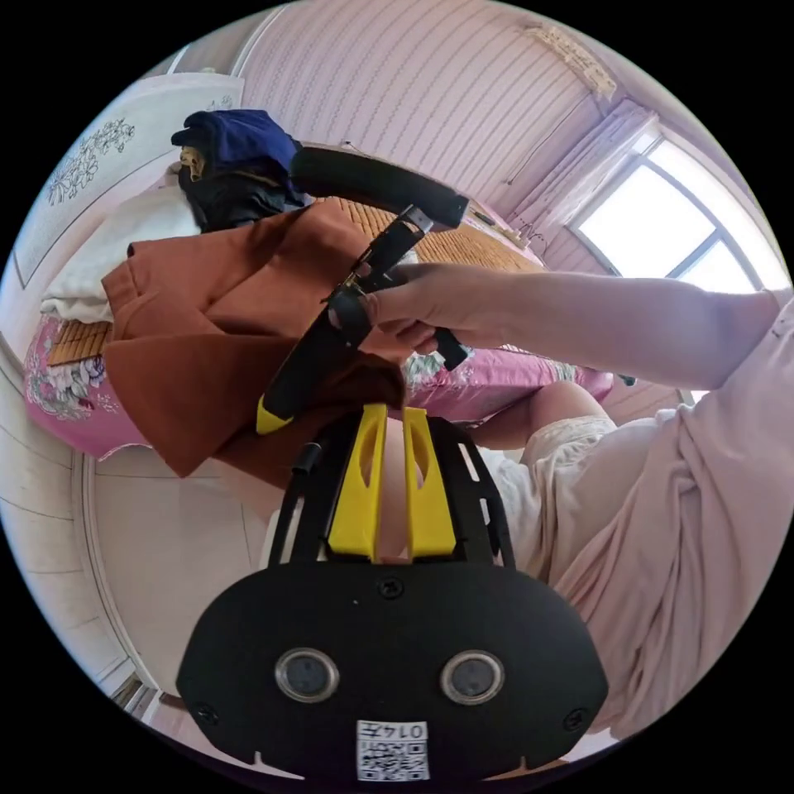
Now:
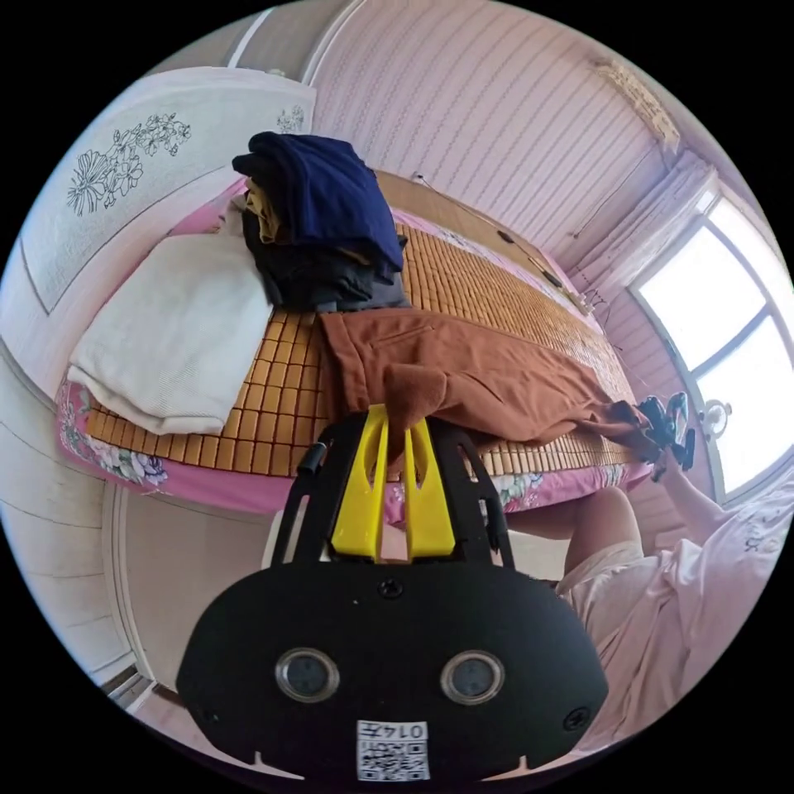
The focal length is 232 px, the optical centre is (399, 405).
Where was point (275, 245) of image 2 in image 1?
[202, 181]
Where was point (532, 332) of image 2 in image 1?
[455, 249]
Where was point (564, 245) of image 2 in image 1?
[499, 192]
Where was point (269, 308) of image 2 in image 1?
[197, 228]
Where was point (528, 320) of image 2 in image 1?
[452, 240]
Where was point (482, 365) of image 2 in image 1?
hidden
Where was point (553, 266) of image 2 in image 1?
[488, 211]
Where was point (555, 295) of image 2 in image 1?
[486, 230]
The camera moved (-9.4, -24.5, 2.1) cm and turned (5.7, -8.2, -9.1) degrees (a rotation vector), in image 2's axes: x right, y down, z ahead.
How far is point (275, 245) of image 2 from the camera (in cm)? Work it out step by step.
In image 1: (202, 181)
Lens distortion: too large to triangulate
Depth: about 31.8 cm
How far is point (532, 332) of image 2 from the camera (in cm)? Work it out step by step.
In image 1: (455, 249)
Lens distortion: too large to triangulate
Depth: about 89.5 cm
